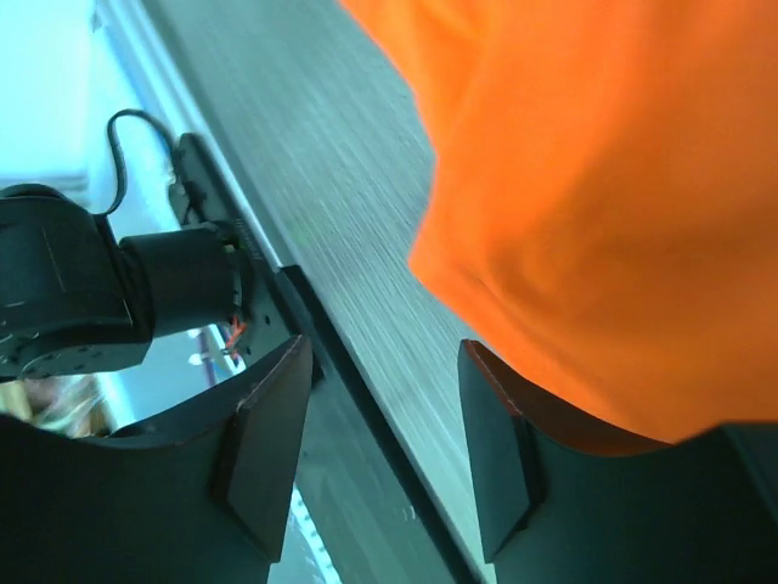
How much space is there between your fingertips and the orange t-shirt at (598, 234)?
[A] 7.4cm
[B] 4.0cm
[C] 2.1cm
[A] 7.4cm
